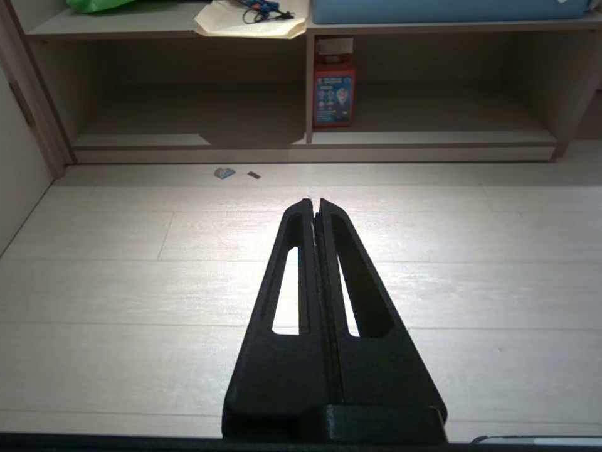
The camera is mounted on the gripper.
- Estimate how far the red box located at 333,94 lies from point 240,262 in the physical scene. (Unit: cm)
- It comes to 63.8 centimetres.
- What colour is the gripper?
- Black
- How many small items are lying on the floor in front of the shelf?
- Two
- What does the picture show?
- A black gripper points across a pale plank floor towards a low shelf unit with a red box inside it and a few items on top.
